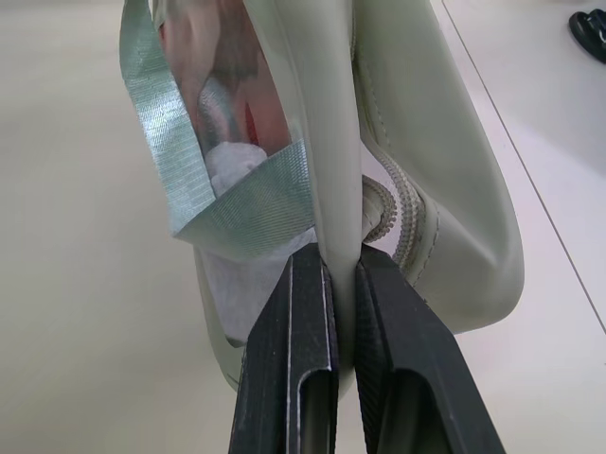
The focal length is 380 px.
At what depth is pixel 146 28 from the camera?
0.173 m

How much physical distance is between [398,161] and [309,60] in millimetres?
45

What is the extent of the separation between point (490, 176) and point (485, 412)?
6.5 centimetres

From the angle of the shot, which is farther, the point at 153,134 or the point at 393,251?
the point at 153,134

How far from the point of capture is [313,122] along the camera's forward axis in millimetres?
79

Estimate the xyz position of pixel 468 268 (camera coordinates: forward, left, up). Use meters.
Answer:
(0.097, -0.044, -0.011)

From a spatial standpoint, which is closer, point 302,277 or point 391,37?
point 302,277

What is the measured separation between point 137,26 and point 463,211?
16.4 cm

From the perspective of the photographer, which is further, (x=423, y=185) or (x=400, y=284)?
(x=423, y=185)

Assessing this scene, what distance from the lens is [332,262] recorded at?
0.077 m

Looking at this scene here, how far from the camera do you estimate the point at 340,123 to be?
0.255 feet

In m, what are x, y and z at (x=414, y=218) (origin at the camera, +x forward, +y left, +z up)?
(0.094, -0.029, 0.002)

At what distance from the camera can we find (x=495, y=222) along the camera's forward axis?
96mm

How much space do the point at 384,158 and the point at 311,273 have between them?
4.9 centimetres

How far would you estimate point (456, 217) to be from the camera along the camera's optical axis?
10.0 cm

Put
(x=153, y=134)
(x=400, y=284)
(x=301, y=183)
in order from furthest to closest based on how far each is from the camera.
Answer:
(x=153, y=134), (x=301, y=183), (x=400, y=284)

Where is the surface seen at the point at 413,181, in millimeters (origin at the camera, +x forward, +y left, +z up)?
(104, -32, 13)

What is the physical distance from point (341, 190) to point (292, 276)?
0.068ft

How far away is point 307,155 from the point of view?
8.2 cm

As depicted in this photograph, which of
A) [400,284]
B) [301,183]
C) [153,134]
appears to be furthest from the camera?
[153,134]

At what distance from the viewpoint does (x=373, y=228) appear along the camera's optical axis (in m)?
0.091

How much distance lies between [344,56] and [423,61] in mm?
42

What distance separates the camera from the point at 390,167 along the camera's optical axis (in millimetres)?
103
